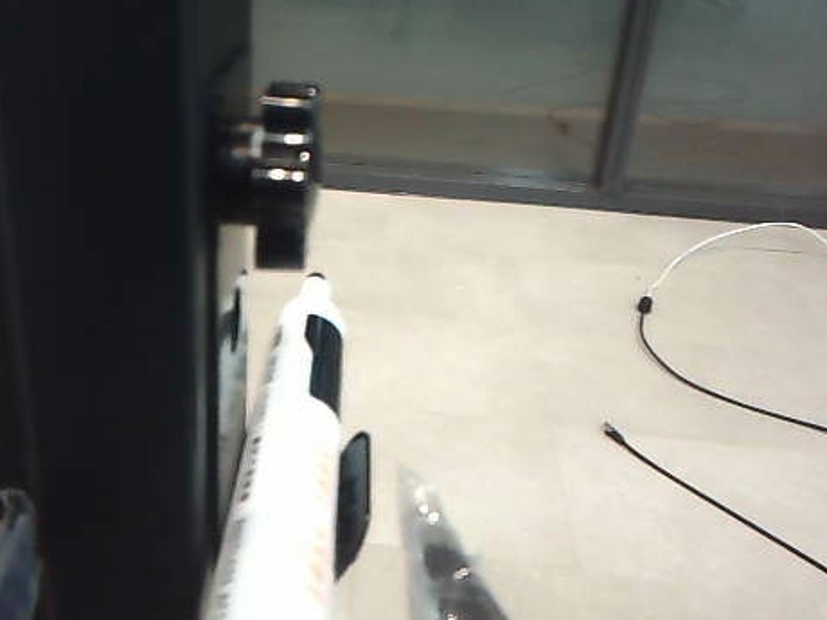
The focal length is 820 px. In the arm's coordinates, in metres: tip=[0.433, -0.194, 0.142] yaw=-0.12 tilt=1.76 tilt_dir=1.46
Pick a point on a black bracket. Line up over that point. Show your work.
Black bracket: pixel (275, 162)
Spot straight below the gripper: (218, 524)
Offset right in the image ~ 0.005 m
Offset up in the image ~ 0.008 m
Image right, in the arm's axes = (cos(yaw), sin(yaw)) = (cos(-0.12), sin(-0.12)) = (0.993, -0.120)
Image up, in the arm's axes = (-sin(yaw), cos(yaw)) = (0.120, 0.993)
Move = offset right * image right + offset up * image up = 0.005 * (0.993, -0.120) + 0.008 * (0.120, 0.993) = (0.006, 0.007) m
Goal = tip + move = (0.433, -0.194) + (0.006, 0.007) = (0.439, -0.187) m
Length of the move = sqrt(0.006**2 + 0.007**2) = 0.009 m
Lined up before moving (within 0.02 m)? 0.009 < 0.02, so yes
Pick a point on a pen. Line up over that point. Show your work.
Pen: pixel (288, 498)
Spot straight below the gripper: (218, 524)
Offset right in the image ~ 0.009 m
Offset up in the image ~ 0.011 m
Image right, in the arm's axes = (cos(yaw), sin(yaw)) = (cos(-0.12), sin(-0.12)) = (0.993, -0.120)
Image up, in the arm's axes = (-sin(yaw), cos(yaw)) = (0.120, 0.993)
Move = offset right * image right + offset up * image up = 0.009 * (0.993, -0.120) + 0.011 * (0.120, 0.993) = (0.010, 0.010) m
Goal = tip + move = (0.433, -0.194) + (0.010, 0.010) = (0.443, -0.184) m
Length of the move = sqrt(0.010**2 + 0.010**2) = 0.014 m
Lined up before moving (within 0.02 m)? 0.014 < 0.02, so yes
